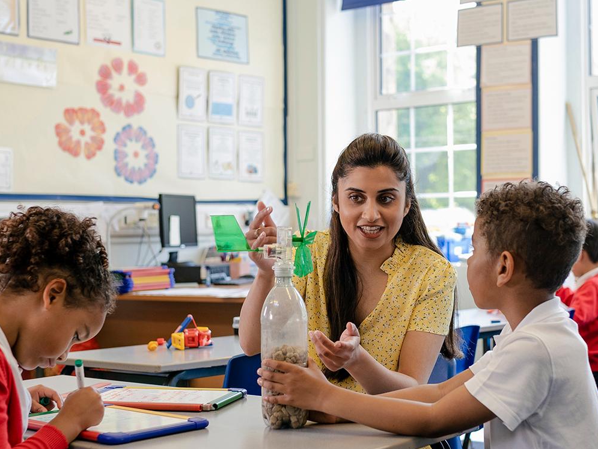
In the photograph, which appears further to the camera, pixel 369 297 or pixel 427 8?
pixel 427 8

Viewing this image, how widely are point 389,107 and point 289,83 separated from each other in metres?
0.73

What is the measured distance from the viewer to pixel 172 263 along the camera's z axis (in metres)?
5.53

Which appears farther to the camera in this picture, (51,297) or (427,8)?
(427,8)

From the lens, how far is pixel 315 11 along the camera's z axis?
21.4 feet

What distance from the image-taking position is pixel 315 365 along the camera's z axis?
163cm

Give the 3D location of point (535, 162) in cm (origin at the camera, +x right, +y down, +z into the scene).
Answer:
(142, -37, 551)

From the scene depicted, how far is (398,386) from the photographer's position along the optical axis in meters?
1.83

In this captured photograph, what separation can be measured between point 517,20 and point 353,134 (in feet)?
5.34

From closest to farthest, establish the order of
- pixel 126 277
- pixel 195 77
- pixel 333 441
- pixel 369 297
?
pixel 333 441
pixel 369 297
pixel 126 277
pixel 195 77

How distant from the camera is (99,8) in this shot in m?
5.63

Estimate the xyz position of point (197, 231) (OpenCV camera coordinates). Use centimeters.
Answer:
(-64, 4, 596)

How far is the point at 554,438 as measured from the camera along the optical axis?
4.75ft

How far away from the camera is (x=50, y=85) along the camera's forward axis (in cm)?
536

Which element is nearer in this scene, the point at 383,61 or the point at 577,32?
the point at 577,32

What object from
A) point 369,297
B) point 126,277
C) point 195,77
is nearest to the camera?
point 369,297

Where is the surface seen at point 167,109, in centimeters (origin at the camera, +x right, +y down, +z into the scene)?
(-82, -72, 598)

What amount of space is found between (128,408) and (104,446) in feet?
0.94

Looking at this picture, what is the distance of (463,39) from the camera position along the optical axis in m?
5.85

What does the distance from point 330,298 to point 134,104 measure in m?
3.93

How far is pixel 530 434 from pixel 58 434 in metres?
0.74

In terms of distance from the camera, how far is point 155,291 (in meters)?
4.93

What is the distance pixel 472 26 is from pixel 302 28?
4.41ft
